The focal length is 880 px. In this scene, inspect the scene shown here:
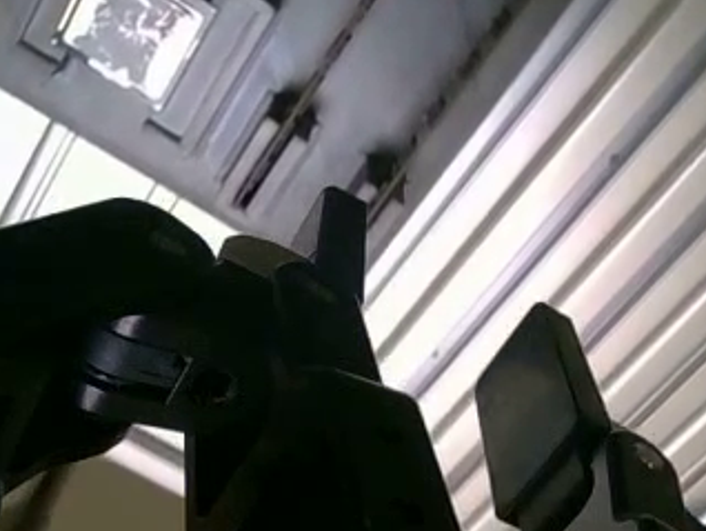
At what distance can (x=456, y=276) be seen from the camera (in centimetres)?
32.0

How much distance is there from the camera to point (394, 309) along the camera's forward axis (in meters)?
0.327

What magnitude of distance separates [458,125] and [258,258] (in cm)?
17.6

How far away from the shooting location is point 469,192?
0.306 meters

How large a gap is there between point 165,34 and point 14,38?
4.6 cm

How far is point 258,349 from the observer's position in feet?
0.347

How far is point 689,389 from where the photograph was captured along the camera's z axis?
335 mm

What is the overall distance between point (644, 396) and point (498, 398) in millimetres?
211

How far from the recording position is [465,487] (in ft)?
1.180

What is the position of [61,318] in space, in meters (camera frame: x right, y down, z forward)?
(-0.029, 0.005, 0.090)

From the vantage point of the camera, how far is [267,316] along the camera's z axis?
110 mm

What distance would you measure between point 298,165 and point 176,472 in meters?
0.149

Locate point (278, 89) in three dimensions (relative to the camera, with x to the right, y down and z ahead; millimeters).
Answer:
(-23, -55, 284)

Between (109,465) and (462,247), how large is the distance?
0.176 metres

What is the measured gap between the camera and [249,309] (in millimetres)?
108

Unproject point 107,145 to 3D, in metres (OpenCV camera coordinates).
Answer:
(-0.081, -0.039, 0.298)

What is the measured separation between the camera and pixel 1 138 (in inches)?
12.06

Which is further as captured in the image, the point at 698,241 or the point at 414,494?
the point at 698,241

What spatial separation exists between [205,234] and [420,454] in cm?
23.6

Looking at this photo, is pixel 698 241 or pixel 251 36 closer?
pixel 251 36

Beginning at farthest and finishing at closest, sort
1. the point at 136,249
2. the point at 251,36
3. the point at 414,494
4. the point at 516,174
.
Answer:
the point at 516,174 > the point at 251,36 > the point at 136,249 > the point at 414,494

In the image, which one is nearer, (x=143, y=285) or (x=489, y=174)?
(x=143, y=285)

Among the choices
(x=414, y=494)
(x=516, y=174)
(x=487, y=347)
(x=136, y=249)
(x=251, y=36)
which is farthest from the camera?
(x=487, y=347)
